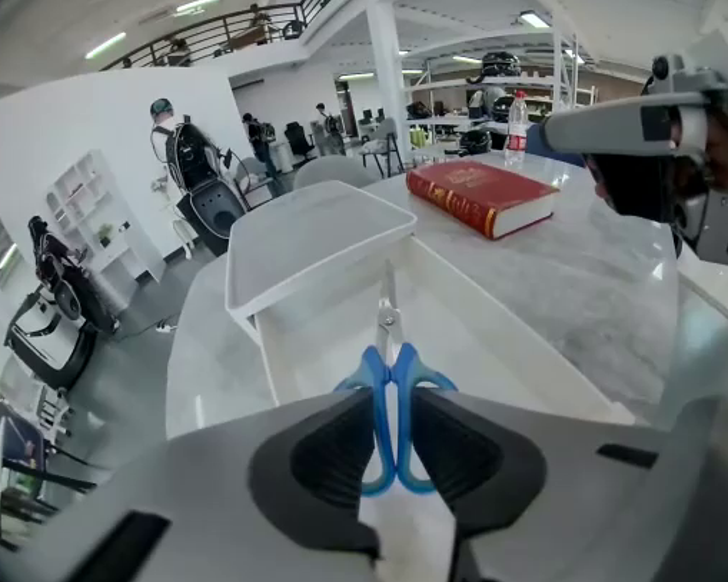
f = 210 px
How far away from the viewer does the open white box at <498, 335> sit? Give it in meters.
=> 0.152 meters
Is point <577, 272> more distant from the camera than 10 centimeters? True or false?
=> true
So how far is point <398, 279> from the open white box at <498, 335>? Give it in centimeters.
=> 12.5 centimeters
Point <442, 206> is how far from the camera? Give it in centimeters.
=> 36.6 centimeters
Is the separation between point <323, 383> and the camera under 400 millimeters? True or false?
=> true
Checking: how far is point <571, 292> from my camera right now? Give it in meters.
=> 0.189 meters
